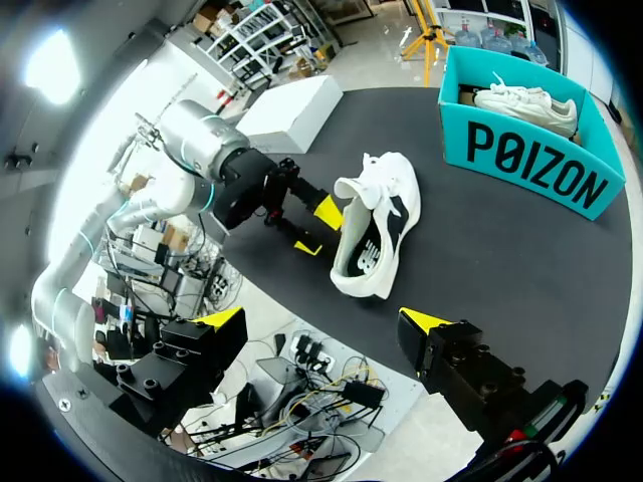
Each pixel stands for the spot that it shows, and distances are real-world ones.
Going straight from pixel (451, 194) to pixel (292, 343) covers 109 centimeters.
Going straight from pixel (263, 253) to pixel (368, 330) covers 33 centimeters.
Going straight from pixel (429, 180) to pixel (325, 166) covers 27 centimeters.
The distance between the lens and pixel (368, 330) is 35 centimeters.
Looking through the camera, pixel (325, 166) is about 54 centimeters away.
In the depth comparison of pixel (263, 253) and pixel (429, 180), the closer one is pixel (429, 180).
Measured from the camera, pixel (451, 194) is 35 centimeters away.
